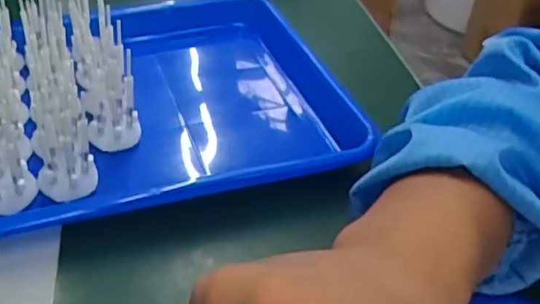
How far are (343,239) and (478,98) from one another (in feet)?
0.418

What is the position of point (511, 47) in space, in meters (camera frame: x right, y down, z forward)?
(0.146, -0.065, 0.371)

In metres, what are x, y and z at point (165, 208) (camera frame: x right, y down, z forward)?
(-0.068, 0.036, 0.371)

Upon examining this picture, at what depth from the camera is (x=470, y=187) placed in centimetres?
28.5

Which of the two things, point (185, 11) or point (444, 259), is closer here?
point (444, 259)

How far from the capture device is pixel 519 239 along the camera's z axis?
31.3 cm

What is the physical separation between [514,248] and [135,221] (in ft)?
0.704

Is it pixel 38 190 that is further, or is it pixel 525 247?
pixel 38 190

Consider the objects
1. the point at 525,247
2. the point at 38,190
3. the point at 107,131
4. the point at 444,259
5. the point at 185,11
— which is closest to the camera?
the point at 444,259

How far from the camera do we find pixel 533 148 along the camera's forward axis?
323mm

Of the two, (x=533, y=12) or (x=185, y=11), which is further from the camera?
(x=533, y=12)

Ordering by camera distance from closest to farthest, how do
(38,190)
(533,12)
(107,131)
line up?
(38,190) < (107,131) < (533,12)

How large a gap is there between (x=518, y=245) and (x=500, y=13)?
1.523 metres

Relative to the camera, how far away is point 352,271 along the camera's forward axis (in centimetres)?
22.1

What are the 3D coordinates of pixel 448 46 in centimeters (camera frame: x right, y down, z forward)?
(55.6, -33.9, 188.4)

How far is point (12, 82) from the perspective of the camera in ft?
1.432

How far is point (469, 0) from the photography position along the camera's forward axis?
7.915 ft

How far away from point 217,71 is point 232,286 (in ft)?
1.094

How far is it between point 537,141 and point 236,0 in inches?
12.66

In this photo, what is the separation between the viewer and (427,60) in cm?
185.5

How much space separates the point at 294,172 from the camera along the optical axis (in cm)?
39.2

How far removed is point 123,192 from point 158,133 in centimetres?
6.9

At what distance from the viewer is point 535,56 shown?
1.192 ft
